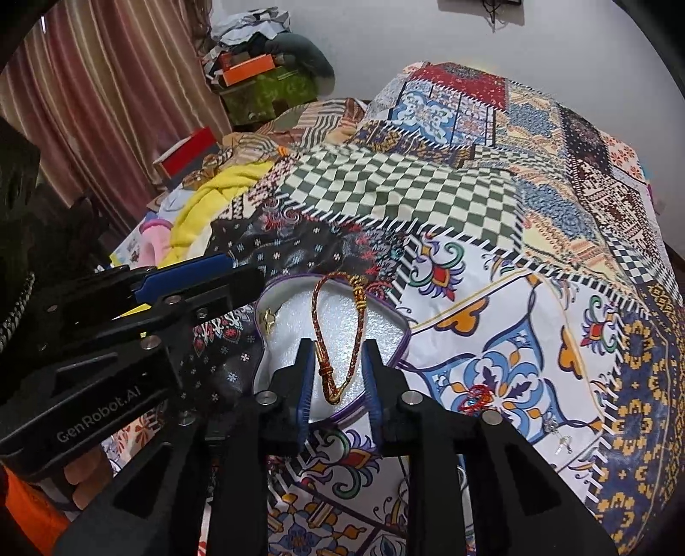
**Question:** Depth check: is the point at (474, 185) in front of the point at (537, 138) from the camera's point of view?
**Answer:** yes

**Question:** From where the camera sits, does the point at (143, 322) lie nearer than the point at (364, 252)?
**Answer:** yes

**Question:** What distance separates the point at (509, 233) from the camera? Answer in centimetres.
**Answer:** The camera is separated from the point at (509, 233) by 18 centimeters.

**Question:** please estimate depth for the point at (190, 356)
Answer in centimetres.
**Answer:** The distance from the camera to the point at (190, 356) is 20 centimeters.

**Question:** Give me the depth of the point at (254, 338). Answer in centimetres.
**Answer:** The point at (254, 338) appears at a camera distance of 19 centimeters.

**Question:** Distance from the point at (474, 185) to the point at (254, 338)? Answer in centimetres.
**Answer:** The segment joining the point at (254, 338) and the point at (474, 185) has a length of 24 centimeters.

